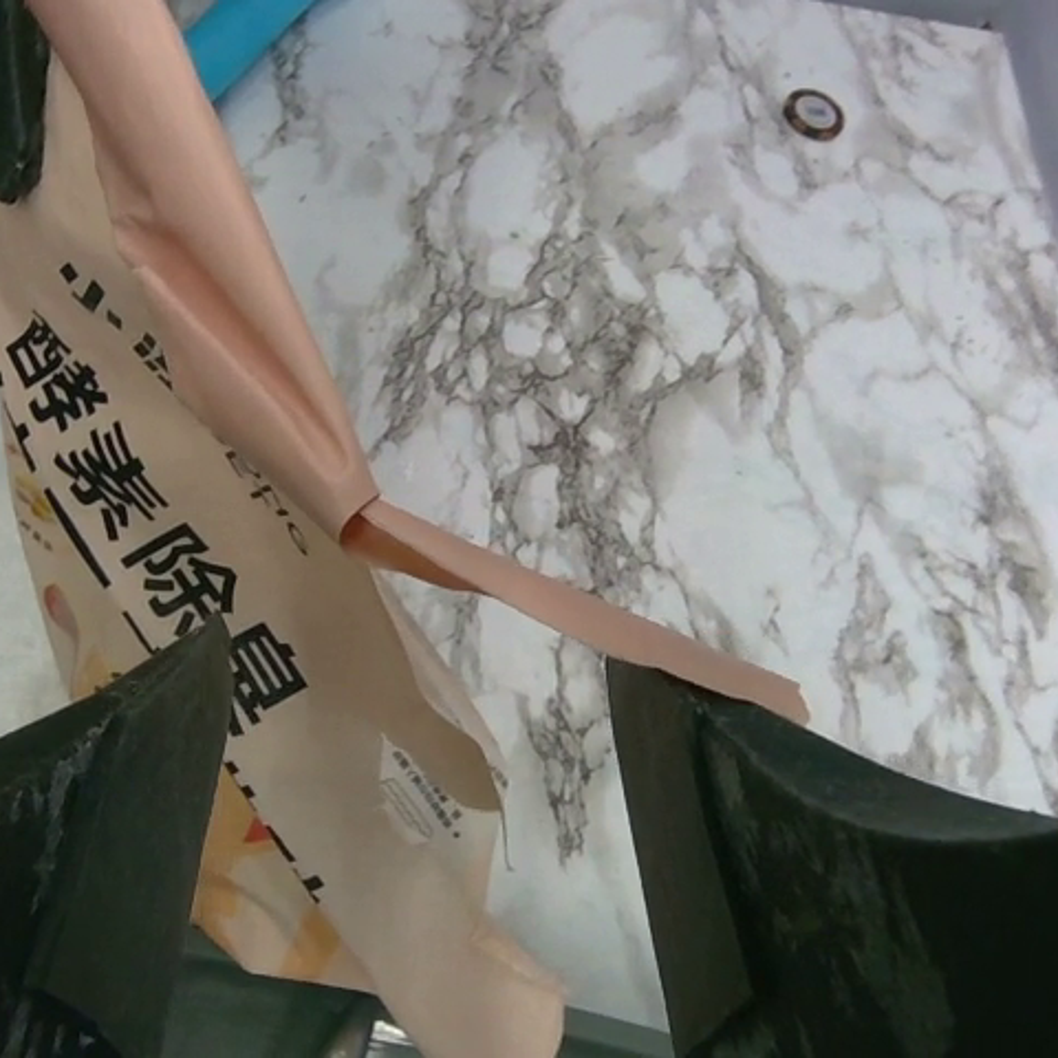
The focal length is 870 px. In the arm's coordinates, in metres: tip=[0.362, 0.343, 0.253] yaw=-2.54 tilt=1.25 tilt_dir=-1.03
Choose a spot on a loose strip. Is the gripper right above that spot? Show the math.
Loose strip: at (580, 618)
Spot straight below the gripper: (418, 648)
Gap right in the image ≈ 0.018 m
Gap up in the image ≈ -0.002 m
Image right, in the arm's axes = (cos(yaw), sin(yaw)) = (cos(-2.54), sin(-2.54)) = (-0.824, -0.566)
Image up, in the arm's axes = (-sin(yaw), cos(yaw)) = (0.566, -0.824)
Move = gap right × image right + gap up × image up = 0.018 × (-0.824, -0.566) + (-0.002) × (0.566, -0.824) = (-0.016, -0.009) m
Goal = tip + move = (0.362, 0.343) + (-0.016, -0.009) = (0.346, 0.334) m
Length of the move = √((-0.016)² + (-0.009)²) = 0.018 m
Lined up (within 0.02 m)? 0.018 < 0.02, so yes
